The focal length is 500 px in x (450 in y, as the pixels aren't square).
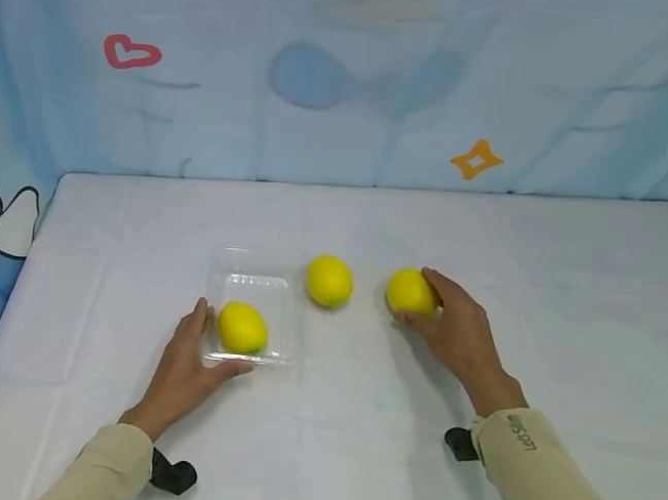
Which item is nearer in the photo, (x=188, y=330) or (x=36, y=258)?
(x=188, y=330)

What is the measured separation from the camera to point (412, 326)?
66.0 cm

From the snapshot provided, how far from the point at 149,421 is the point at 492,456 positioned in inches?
12.05

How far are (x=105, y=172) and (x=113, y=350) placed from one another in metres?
0.361

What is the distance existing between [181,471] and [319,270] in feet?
1.039

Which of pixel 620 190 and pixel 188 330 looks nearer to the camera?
pixel 188 330

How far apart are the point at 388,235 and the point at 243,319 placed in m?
0.271

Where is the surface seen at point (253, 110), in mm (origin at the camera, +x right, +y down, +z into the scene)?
(-105, -210, 676)

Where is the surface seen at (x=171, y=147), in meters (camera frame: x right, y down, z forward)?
(-0.240, -0.174, 0.729)

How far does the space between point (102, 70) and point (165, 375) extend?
0.424 metres

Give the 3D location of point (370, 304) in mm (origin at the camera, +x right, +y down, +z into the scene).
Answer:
(44, 78, 709)

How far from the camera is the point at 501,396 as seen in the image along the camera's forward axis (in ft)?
1.792

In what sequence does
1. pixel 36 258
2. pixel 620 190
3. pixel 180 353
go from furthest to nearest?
pixel 620 190, pixel 36 258, pixel 180 353

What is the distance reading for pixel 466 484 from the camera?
597 millimetres

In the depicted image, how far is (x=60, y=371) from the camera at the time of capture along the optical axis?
56.6 cm

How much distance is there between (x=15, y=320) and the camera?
59.2 cm

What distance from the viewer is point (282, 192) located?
827 mm

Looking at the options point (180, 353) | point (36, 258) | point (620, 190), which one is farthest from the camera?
point (620, 190)

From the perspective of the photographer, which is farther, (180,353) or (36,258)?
(36,258)

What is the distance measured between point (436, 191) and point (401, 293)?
26.1cm

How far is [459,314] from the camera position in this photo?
0.611 m

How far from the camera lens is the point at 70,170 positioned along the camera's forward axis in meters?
0.766

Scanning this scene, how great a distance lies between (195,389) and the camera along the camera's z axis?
526mm
